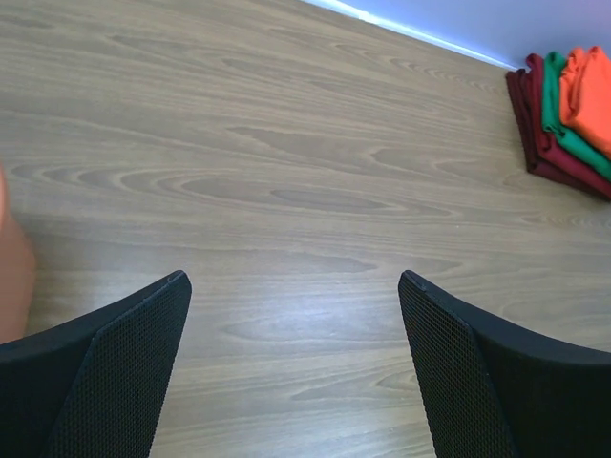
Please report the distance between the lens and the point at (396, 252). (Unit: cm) It's about 46.3cm away.
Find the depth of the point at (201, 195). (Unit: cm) About 38.8cm.
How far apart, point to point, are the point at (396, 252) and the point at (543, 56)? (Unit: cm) Somewhere around 53.3cm.
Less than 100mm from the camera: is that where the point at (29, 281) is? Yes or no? No
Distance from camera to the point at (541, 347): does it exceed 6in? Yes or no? No
